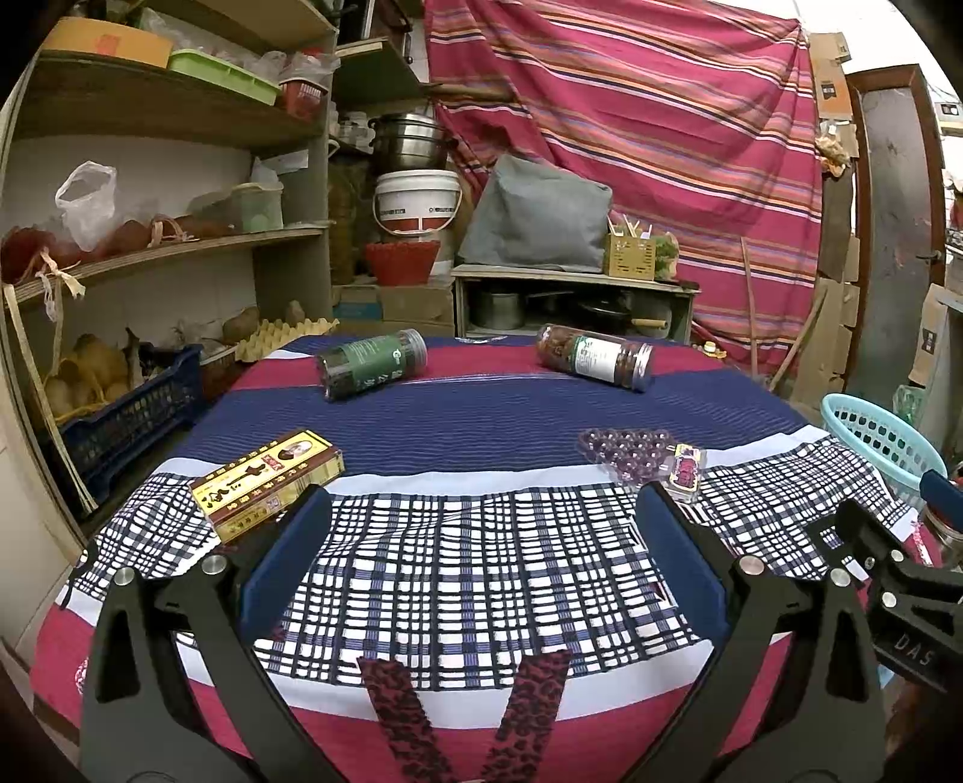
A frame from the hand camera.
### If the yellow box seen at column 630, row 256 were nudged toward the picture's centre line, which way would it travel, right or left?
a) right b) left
b

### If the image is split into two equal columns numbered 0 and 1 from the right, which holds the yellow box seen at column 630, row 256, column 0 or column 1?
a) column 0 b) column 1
a

